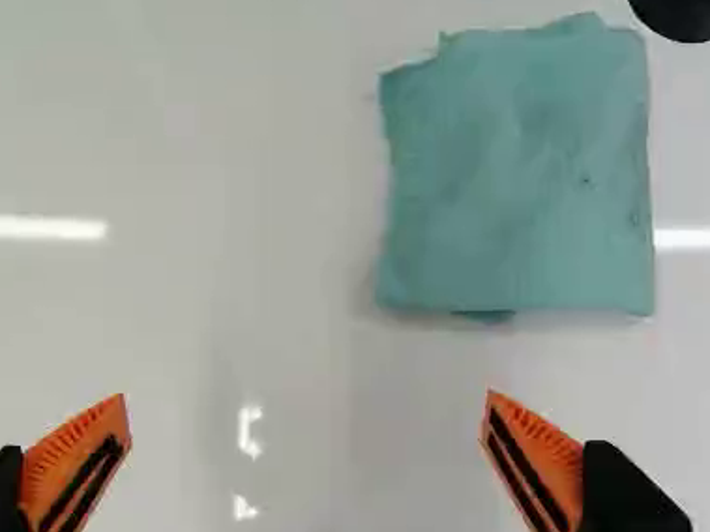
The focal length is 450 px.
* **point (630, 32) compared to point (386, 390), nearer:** Point (386, 390)
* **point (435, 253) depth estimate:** 324 millimetres
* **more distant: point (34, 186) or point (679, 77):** Point (679, 77)
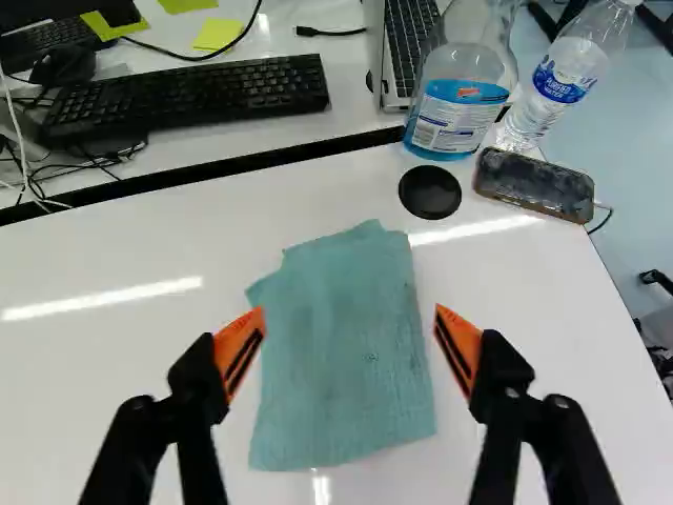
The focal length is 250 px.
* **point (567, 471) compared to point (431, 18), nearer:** Point (567, 471)
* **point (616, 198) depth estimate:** 1229 millimetres
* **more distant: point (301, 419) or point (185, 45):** Point (185, 45)
